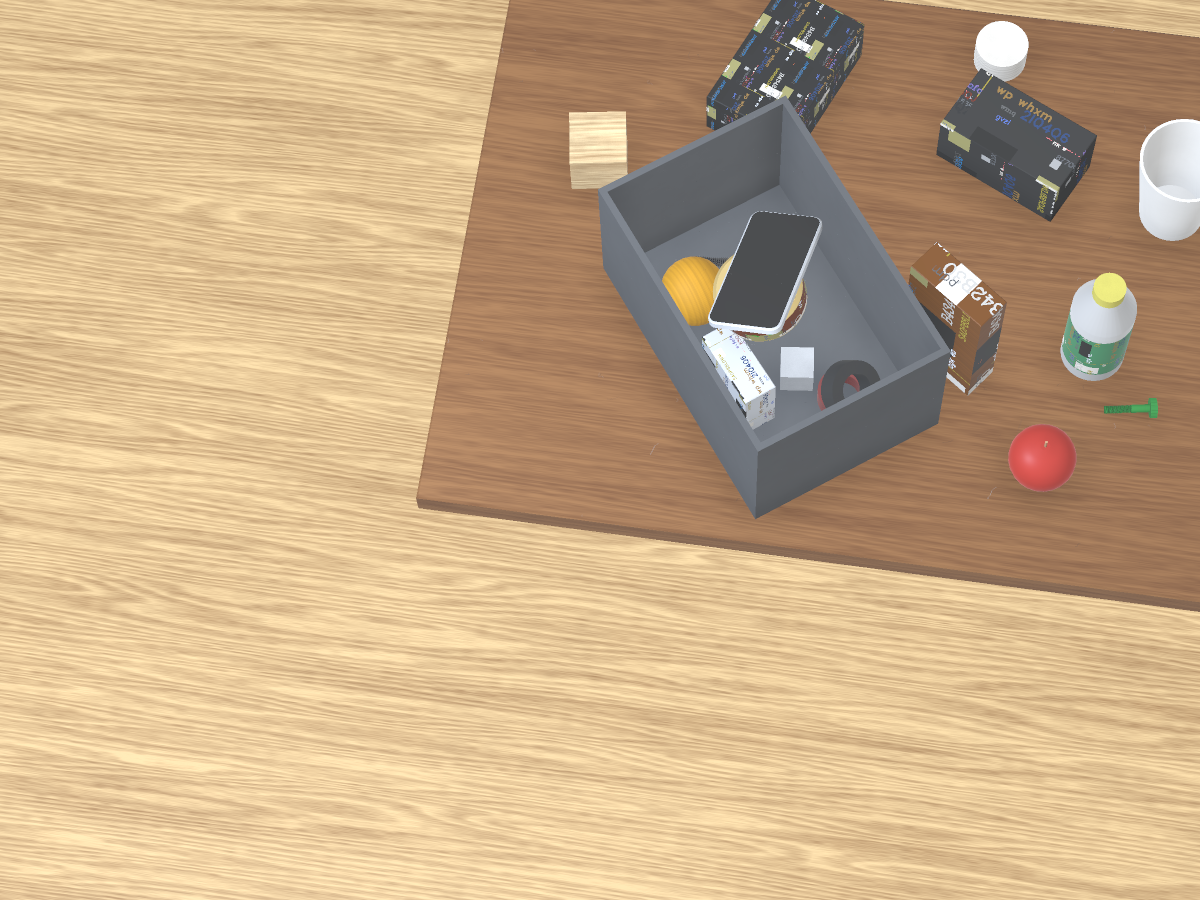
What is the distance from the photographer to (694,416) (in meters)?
3.02

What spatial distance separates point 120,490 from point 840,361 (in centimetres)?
135.2

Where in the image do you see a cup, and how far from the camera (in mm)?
(1171, 180), 3095 mm

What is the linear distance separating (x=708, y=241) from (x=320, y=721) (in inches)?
42.48

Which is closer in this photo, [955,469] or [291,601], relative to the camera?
[955,469]

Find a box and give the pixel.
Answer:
[1015,144]

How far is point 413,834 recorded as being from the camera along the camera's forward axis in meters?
3.86

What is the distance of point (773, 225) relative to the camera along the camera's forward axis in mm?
2963

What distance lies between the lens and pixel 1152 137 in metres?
3.01

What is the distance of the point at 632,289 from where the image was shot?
9.869 ft

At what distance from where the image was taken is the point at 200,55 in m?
4.27

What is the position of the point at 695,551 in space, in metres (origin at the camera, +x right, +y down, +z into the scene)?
(0.120, 0.127, 3.983)

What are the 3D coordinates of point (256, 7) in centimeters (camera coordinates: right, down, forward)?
(-46.6, -60.0, 429.7)

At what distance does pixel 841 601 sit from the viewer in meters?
3.95

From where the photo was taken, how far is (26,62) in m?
4.28

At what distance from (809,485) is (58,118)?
1.63 metres

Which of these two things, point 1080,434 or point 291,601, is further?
point 291,601

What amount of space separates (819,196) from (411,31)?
1.40 m

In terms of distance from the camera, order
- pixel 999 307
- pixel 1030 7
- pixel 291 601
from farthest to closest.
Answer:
pixel 1030 7, pixel 291 601, pixel 999 307
